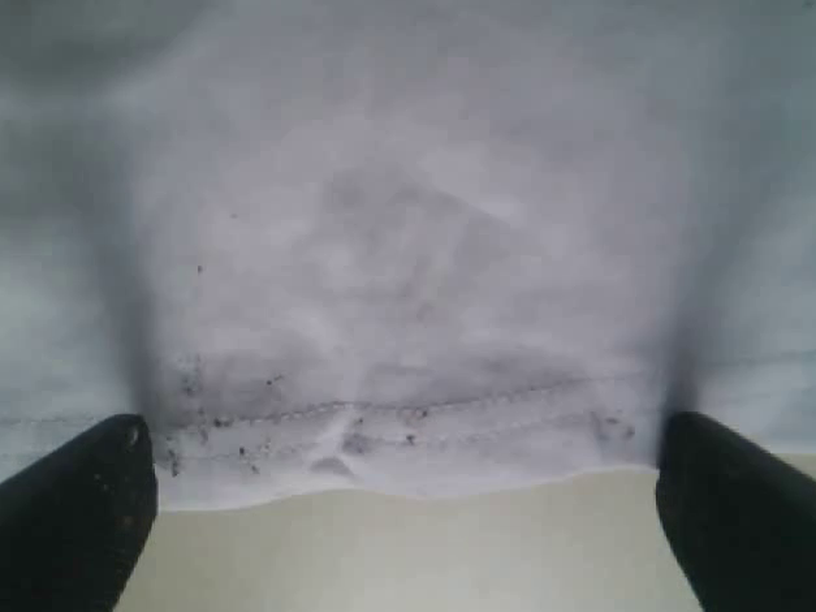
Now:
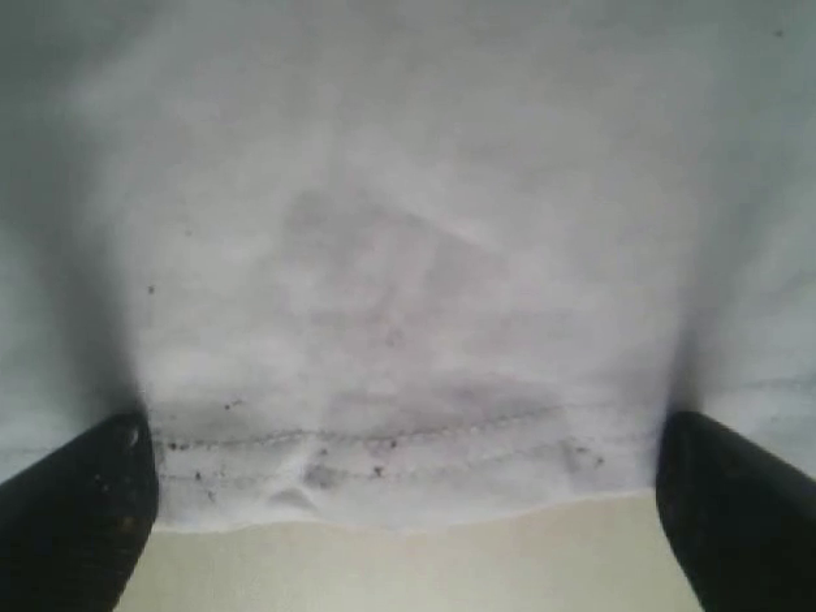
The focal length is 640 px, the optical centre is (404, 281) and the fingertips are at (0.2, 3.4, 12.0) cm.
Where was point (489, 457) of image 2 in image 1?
[518, 426]
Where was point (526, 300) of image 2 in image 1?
[550, 274]
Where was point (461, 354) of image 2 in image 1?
[489, 327]
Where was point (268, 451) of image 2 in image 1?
[309, 422]
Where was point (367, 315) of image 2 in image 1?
[399, 291]
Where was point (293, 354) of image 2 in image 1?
[330, 330]
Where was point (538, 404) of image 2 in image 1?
[566, 375]
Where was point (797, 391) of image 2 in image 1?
out of view
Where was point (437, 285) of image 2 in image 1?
[465, 262]
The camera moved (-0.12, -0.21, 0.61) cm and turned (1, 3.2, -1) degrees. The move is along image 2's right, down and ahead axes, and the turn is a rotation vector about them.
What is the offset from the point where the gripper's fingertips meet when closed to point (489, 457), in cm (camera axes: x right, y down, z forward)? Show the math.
Match in image 1: (518, 426)
Lens distortion: small
Without the rotation = (518, 426) rotated by (-1, -3.2, 1) degrees = (479, 438)
Parallax in y = 438 - 457 = -19 px
Pixels from centre = 438 - 281 = 157 px
Depth = (focal length × move down - pixels from centre × move ahead) / parallax = (640 × (-0.21) - 157 × 0.61) / (-19) = (-134.4 - 95.77) / (-19) = -230.17 / (-19) = 12.1 cm
Right of the camera = (x - centre x) × depth / focal length = (489 - 404) × 12.1 / 640 = 1.6 cm
Down from the camera = (y - centre y) × depth / focal length = (457 - 281) × 12.1 / 640 = 3.3 cm
Offset = (right, down, depth) - fingertips = (1.6, 3.3, 12.1) - (0.2, 3.4, 12.0) = (1.4, -0.1, 0.1) cm
Would the fingertips close on that exact spot? yes
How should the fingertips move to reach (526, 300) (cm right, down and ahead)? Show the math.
Match in image 1: (550, 274)
Lens distortion: small
Without the rotation = (550, 274) rotated by (-1, -3.2, 1) degrees = (513, 287)
Parallax in x = 513 - 526 = -13 px
Pixels from centre = 513 - 404 = 109 px
Depth = (focal length × move right - pixels from centre × move ahead) / parallax = (640 × (-0.12) - 109 × 0.61) / (-13) = (-76.8 - 66.49) / (-13) = -143.29 / (-13) = 11.0 cm
Right of the camera = (x - centre x) × depth / focal length = (526 - 404) × 11.0 / 640 = 2.1 cm
Down from the camera = (y - centre y) × depth / focal length = (300 - 281) × 11.0 / 640 = 0.3 cm
Offset = (right, down, depth) - fingertips = (2.1, 0.3, 11.0) - (0.2, 3.4, 12.0) = (1.9, -3.1, -1.0) cm
Would the fingertips close on that exact spot? no
